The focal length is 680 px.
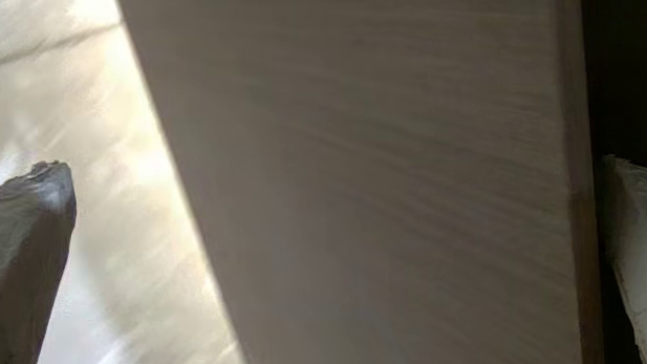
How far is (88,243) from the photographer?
0.481 metres

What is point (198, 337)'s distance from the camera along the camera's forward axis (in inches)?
21.05

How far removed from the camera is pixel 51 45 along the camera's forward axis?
434mm

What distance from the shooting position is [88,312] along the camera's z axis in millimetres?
493

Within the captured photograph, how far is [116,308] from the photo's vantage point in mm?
501

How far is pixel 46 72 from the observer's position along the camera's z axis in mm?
437

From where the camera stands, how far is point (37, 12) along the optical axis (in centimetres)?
42.6
